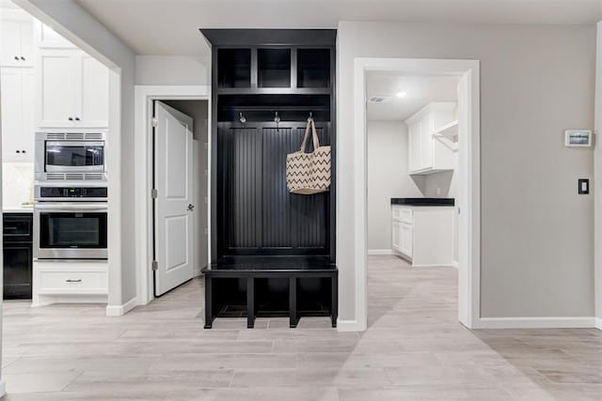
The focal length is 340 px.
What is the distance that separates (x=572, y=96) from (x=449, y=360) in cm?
230

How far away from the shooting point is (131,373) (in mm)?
1980

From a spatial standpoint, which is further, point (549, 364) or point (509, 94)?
point (509, 94)

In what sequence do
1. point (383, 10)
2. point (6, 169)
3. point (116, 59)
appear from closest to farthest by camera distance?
point (383, 10) → point (116, 59) → point (6, 169)

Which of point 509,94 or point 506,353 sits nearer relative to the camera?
point 506,353

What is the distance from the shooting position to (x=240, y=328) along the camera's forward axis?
2.67m

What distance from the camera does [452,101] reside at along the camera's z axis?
5.16 metres

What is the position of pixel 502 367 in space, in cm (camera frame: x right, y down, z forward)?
(121, 100, 204)

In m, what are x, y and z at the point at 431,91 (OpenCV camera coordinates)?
(1.77, -1.48, 4.61)

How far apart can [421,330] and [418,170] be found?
147 inches

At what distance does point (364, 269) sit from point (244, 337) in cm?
103

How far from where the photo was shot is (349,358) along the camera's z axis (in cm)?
216

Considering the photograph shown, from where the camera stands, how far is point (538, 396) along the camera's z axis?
5.71ft

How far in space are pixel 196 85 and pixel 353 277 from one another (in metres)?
2.34

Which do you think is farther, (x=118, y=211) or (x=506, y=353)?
(x=118, y=211)

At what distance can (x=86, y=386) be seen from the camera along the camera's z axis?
6.07 feet

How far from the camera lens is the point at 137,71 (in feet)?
10.9

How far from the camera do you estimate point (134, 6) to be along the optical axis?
2.47 m

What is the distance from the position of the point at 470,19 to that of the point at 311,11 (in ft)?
4.03

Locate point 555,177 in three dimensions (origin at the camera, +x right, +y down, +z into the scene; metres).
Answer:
(2.04, -0.19, 2.72)

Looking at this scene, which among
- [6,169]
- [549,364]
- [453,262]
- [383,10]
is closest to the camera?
[549,364]

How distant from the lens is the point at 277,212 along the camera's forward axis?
3150 mm

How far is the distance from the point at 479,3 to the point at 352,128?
3.96ft
